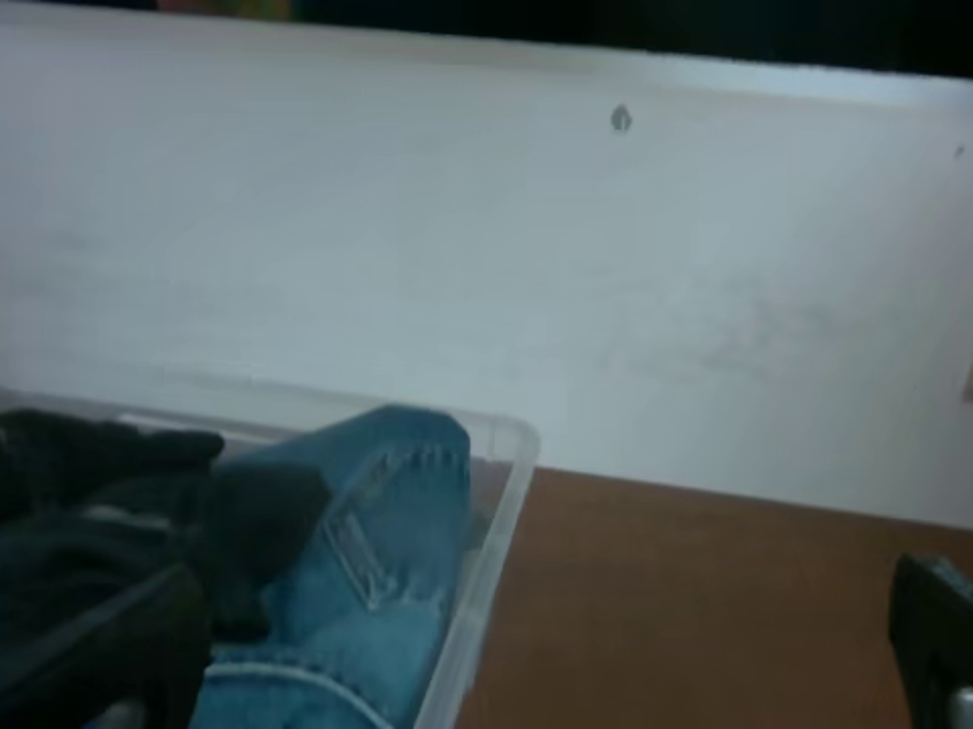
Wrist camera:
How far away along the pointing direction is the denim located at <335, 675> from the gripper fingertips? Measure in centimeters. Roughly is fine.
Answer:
7 centimeters or so.
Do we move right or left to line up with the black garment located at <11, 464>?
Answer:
left
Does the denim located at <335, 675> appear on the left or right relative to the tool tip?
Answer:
Left.
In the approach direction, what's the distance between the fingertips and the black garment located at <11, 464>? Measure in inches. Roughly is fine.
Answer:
8 inches.
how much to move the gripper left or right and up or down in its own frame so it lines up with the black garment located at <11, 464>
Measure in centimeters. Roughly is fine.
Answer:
Go 25 centimeters left and 11 centimeters down.
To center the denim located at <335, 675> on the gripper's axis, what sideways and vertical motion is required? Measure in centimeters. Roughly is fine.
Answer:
Go 6 centimeters left and 9 centimeters down.
